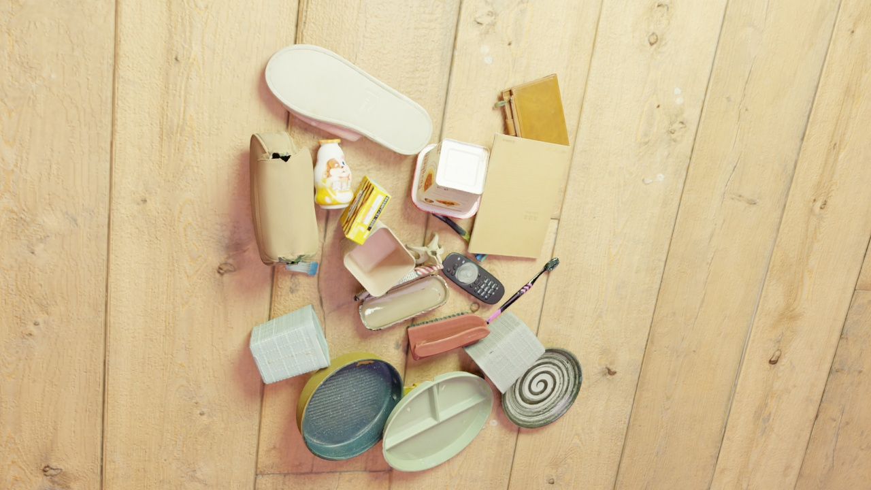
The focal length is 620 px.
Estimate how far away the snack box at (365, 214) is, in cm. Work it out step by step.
Opposite edges: (378, 184), (347, 238)
Actual span across the line of sight ≈ 9.9 cm
Span in the image = √((378 - 347)² + (238 - 184)²) = 62 px
Depth = focal length · actual span / span in the image = 620 · 9.9 / 62 = 99.0 cm
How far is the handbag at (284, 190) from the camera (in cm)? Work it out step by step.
Opposite edges: (277, 132), (288, 264)
Actual span across the line of sight ≈ 20.1 cm
Span in the image = √((288 - 277)² + (264 - 132)²) = 132 px
Depth = focal length · actual span / span in the image = 620 · 20.1 / 132 = 94.4 cm
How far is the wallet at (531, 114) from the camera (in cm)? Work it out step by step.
Opposite edges: (494, 107), (563, 107)
Actual span across the line of sight ≈ 11.8 cm
Span in the image = 563 - 494 = 69 px
Depth = focal length · actual span / span in the image = 620 · 11.8 / 69 = 106.0 cm
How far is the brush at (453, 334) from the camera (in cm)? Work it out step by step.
Opposite edges: (408, 344), (487, 325)
Actual span across the line of sight ≈ 14.6 cm
Span in the image = √((487 - 408)² + (344 - 325)²) = 81 px
Depth = focal length · actual span / span in the image = 620 · 14.6 / 81 = 111.8 cm
